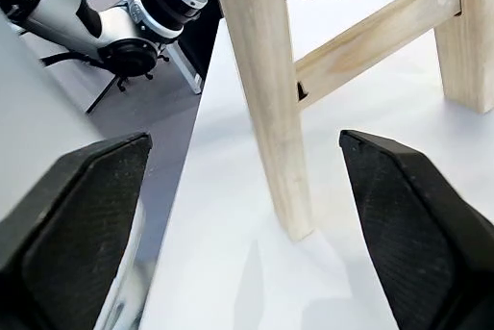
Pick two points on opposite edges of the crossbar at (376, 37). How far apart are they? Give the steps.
Real size ≈ 3.0 cm
Opposite edges: (365, 19), (387, 56)
Size in the image = sqrt((387 - 365)^2 + (56 - 19)^2) = 43 px
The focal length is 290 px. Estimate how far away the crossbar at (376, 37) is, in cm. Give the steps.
Distance = focal length * real size / size in the image = 290 * 3.0 / 43 = 20.2 cm
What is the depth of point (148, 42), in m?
0.367
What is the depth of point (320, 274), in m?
0.188
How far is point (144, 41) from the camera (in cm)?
36.5
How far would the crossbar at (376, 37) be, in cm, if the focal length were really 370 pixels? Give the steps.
Distance = focal length * real size / size in the image = 370 * 3.0 / 43 = 25.8 cm
